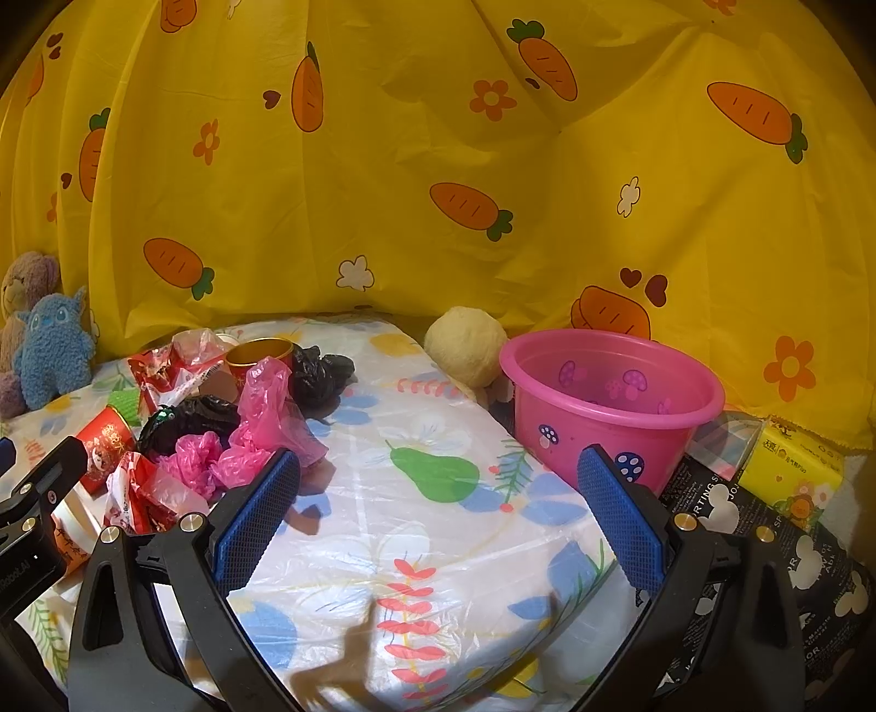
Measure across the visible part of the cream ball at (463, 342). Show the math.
Actual span ≈ 14.1 cm
Opposite edges: (435, 320), (501, 373)
Span in pixels = √((501 - 435)² + (373 - 320)²) = 85 px
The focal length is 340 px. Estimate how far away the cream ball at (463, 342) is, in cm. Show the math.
Distance = focal length × actual span / span in pixels = 340 × 14.1 / 85 = 56.4 cm
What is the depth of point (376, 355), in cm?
47.8
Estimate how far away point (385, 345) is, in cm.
50.6
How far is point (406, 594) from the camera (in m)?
0.17
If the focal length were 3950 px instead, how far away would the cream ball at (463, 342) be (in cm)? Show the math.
Distance = focal length × actual span / span in pixels = 3950 × 14.1 / 85 = 655.2 cm
